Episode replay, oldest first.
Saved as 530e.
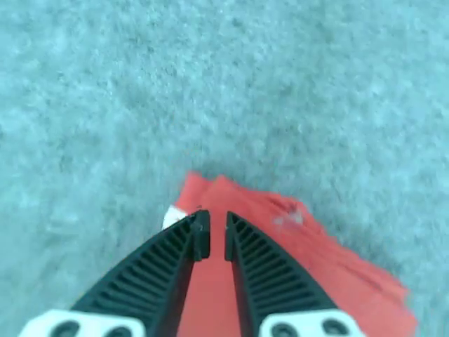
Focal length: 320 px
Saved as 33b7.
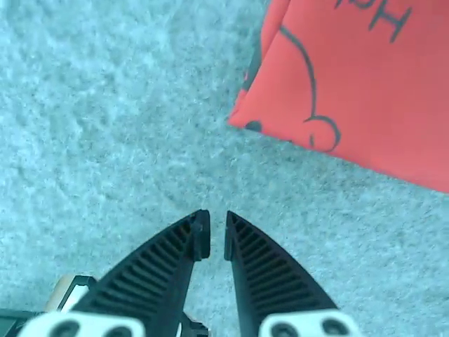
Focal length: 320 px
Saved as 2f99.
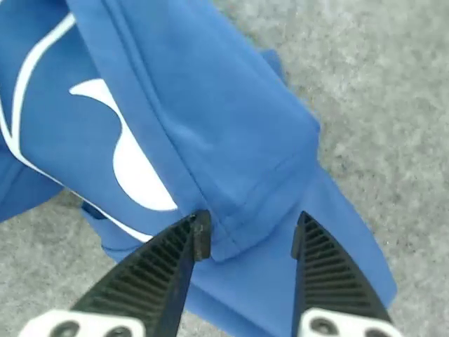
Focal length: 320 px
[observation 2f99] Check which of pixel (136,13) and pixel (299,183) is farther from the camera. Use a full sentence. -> Of pixel (136,13) and pixel (299,183), the one with the larger depth is pixel (299,183).
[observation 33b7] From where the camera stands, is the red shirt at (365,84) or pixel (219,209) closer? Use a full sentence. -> Of the red shirt at (365,84) and pixel (219,209), the one in front from the camera's view is the red shirt at (365,84).
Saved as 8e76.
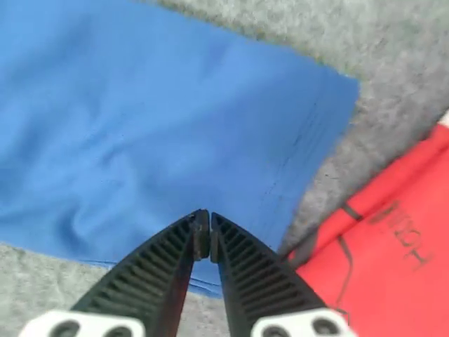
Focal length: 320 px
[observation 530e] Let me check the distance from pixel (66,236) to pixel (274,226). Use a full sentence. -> distance from pixel (66,236) to pixel (274,226) is roughly 3.8 inches
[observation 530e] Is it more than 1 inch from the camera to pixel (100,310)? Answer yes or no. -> yes
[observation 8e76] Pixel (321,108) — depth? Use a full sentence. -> Pixel (321,108) is at a depth of 6.6 inches.
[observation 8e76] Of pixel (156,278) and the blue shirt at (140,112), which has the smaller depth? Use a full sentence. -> Between pixel (156,278) and the blue shirt at (140,112), the lens is nearest to pixel (156,278).
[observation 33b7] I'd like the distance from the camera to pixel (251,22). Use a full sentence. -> The estimated depth of pixel (251,22) from the camera is 6.6 inches.
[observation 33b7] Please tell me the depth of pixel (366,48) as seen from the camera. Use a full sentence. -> Pixel (366,48) is at a depth of 6.1 inches.
